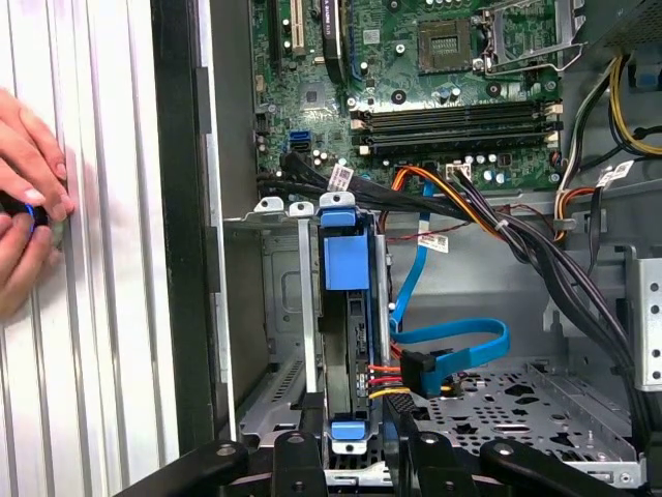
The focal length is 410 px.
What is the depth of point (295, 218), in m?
0.21
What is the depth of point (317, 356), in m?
0.21
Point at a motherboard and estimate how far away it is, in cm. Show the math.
Pixel: (373, 87)
Edge pixels: (256, 95), (560, 95)
Size in pixels = 560 − 256 = 304 px
Real size ≈ 24.6 cm
Distance from the camera = focal length × real size / size in pixels = 410 × 24.6 / 304 = 33.2 cm
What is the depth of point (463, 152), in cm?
32.5
